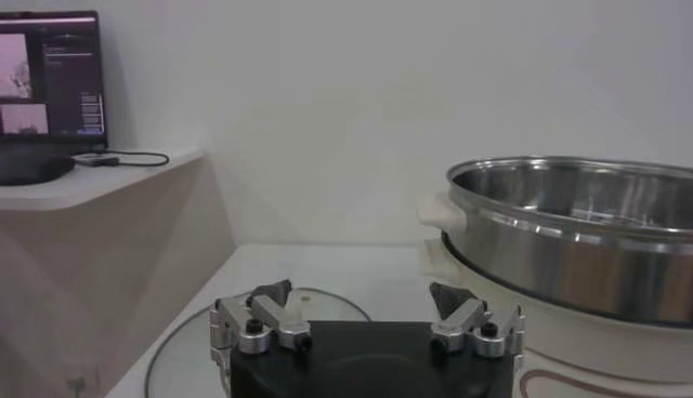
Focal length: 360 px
Query: How far does the camera sit from the cover seen at (195, 342)?
Result: 0.468 metres
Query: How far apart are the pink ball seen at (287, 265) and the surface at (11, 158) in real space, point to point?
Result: not in frame
